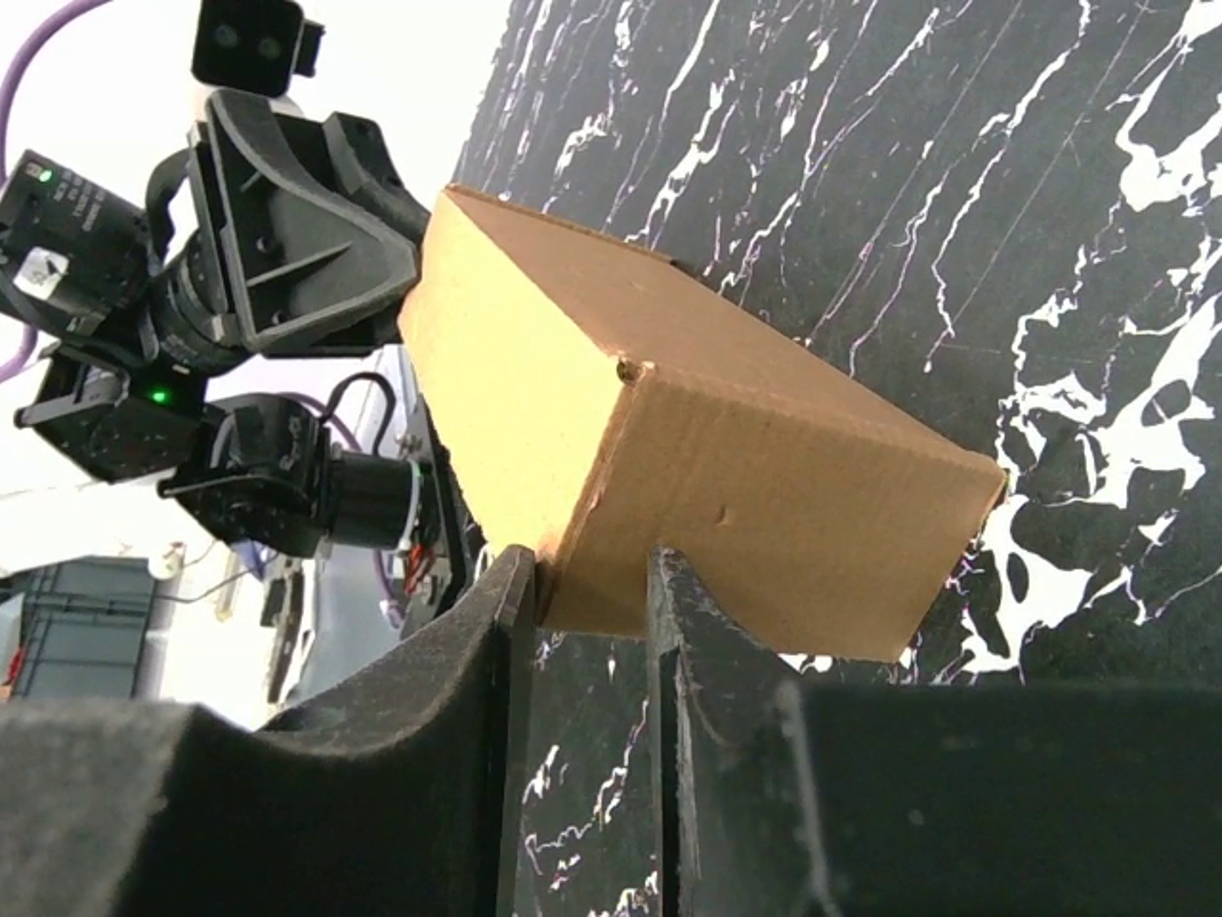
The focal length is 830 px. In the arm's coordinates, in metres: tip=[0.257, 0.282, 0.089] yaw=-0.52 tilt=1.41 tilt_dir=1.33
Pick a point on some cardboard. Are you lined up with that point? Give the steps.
Cardboard: pixel (652, 428)
Going straight down, the gripper lands at: (605, 566)
Offset right in the picture: about 0.020 m
Offset up in the picture: about 0.019 m
Picture right, in the arm's axes = (cos(yaw), sin(yaw)) = (cos(-0.52), sin(-0.52)) = (0.868, -0.497)
Picture up, in the arm's axes = (-sin(yaw), cos(yaw)) = (0.497, 0.868)
Move = offset right * picture right + offset up * picture up = 0.020 * (0.868, -0.497) + 0.019 * (0.497, 0.868) = (0.027, 0.007) m
Goal = tip + move = (0.257, 0.282) + (0.027, 0.007) = (0.284, 0.289) m
Length of the move = sqrt(0.027^2 + 0.007^2) = 0.028 m
Lined up (within 0.02 m)? 0.028 >= 0.02, so no
